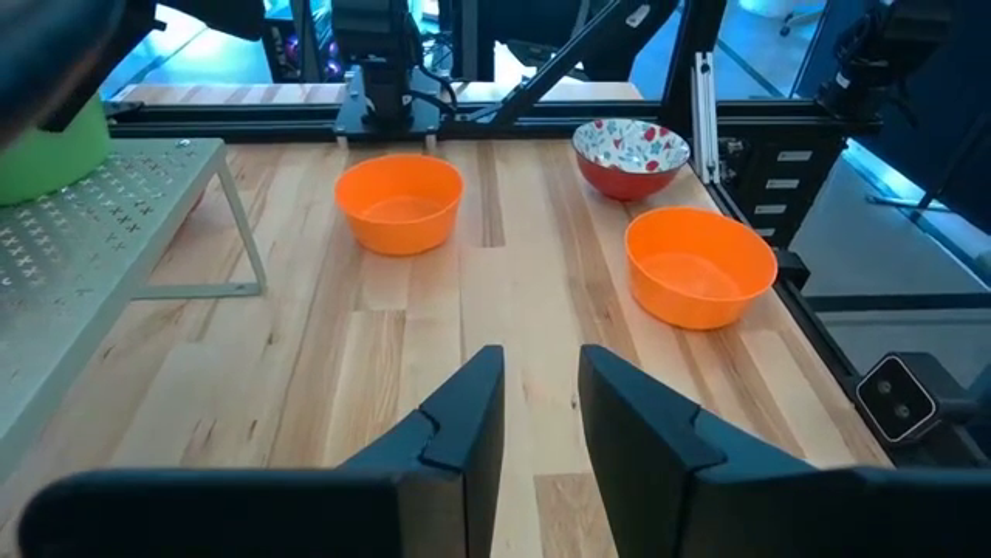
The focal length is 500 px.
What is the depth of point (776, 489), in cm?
4.3
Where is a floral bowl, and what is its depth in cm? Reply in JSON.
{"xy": [630, 154], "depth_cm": 56.7}
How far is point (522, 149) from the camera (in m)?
0.621
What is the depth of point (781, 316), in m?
0.415
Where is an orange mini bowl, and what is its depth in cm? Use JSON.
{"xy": [703, 262], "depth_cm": 45.6}
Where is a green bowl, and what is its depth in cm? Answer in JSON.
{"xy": [47, 160], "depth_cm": 26.9}
